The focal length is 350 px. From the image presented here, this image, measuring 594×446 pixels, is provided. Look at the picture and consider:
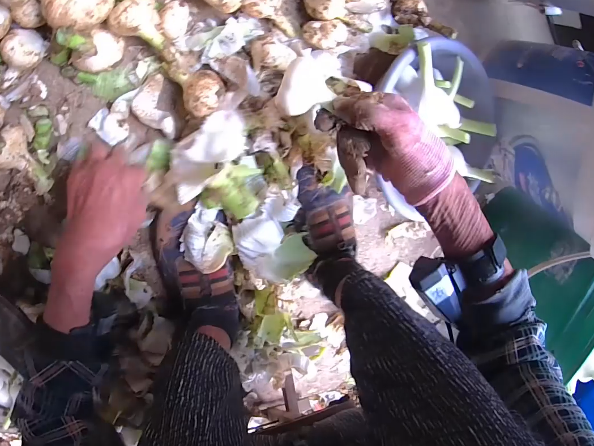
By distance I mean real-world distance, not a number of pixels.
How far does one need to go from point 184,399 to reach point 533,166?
20.34 inches

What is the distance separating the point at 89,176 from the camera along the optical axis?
25.6cm

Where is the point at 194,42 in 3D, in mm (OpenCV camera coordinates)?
(-96, -187, 312)

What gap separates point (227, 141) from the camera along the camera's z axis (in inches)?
12.65

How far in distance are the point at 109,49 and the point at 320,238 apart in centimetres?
31.9

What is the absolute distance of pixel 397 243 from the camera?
580 mm

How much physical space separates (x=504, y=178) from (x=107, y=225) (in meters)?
0.587

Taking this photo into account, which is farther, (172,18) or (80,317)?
(172,18)

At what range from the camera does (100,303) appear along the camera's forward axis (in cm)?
28.6

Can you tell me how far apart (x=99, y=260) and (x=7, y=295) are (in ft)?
0.826

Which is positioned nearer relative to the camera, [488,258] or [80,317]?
[80,317]

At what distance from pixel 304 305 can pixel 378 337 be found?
31.0cm

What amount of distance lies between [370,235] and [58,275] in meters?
0.447

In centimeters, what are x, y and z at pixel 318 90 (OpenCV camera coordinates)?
(2.2, -10.9, 27.5)

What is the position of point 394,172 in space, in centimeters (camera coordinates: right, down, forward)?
(8.6, -4.3, 29.2)

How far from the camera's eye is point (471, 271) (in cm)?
29.7

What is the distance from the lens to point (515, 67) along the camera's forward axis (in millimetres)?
404

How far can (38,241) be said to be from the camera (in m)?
0.335

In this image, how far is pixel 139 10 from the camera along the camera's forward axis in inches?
9.17

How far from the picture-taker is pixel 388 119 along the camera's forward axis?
0.252 m
